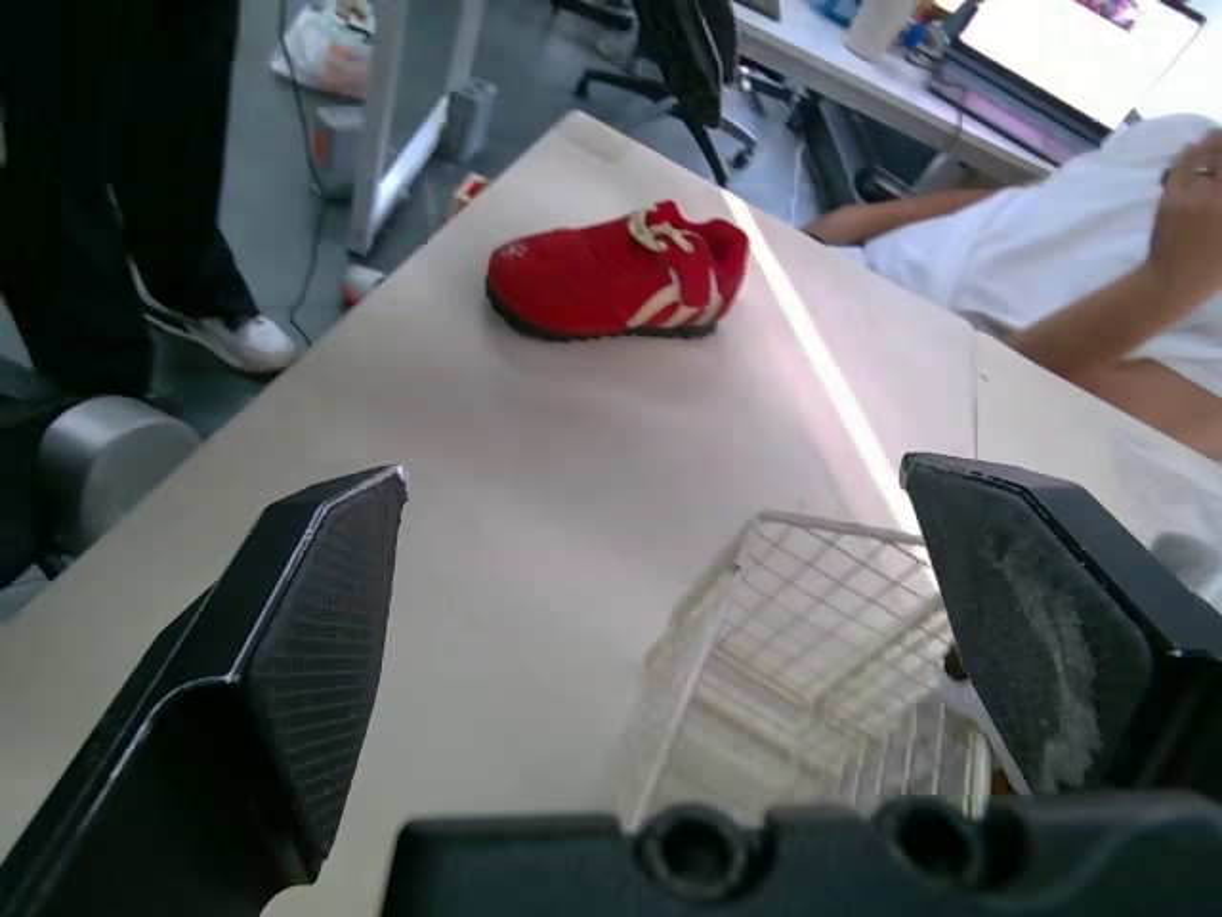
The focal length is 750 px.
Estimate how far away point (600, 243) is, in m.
0.429
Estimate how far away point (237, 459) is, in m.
0.311
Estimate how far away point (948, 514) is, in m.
0.090
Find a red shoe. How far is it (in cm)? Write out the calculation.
Position in the image: (646, 276)
Opposite edges: (489, 272), (745, 268)
Span in the image = sqrt((745 - 489)^2 + (272 - 268)^2) = 256 px
True span ≈ 15.4 cm
Distance from the camera = focal length * true span / span in the image = 750 * 15.4 / 256 = 45.1 cm
